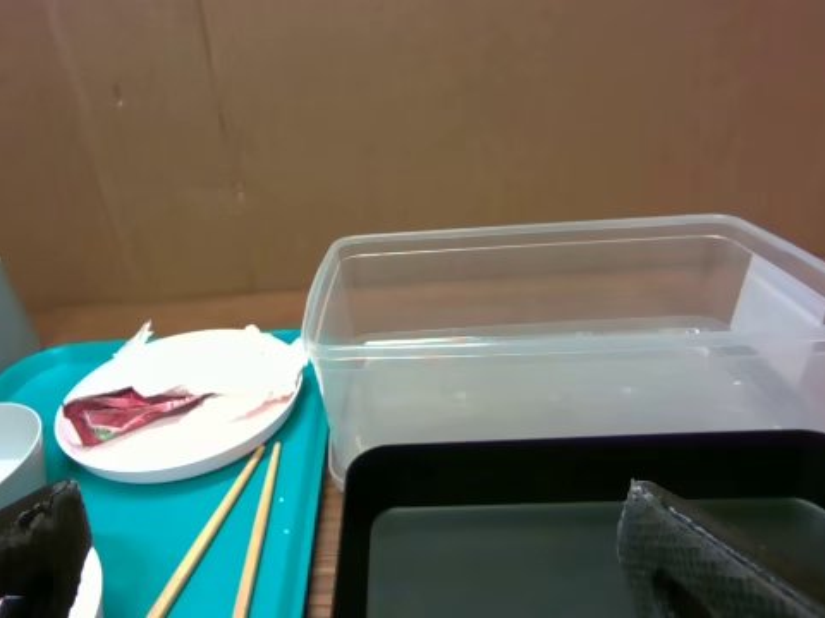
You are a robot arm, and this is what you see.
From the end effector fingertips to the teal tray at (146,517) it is 290 mm.
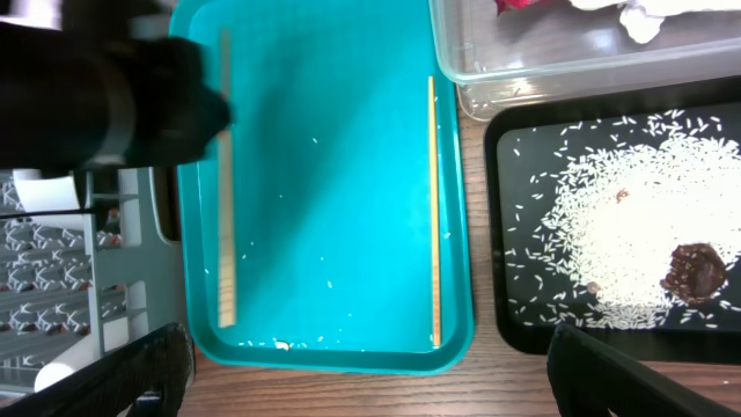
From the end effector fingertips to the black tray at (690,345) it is 301 mm.
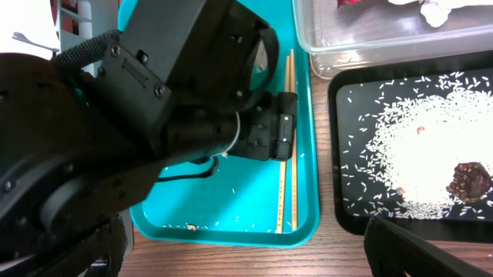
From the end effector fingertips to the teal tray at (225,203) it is 282 mm.
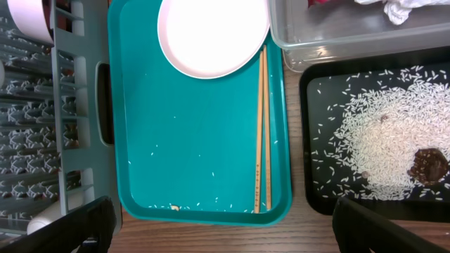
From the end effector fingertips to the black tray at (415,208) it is 300 mm.
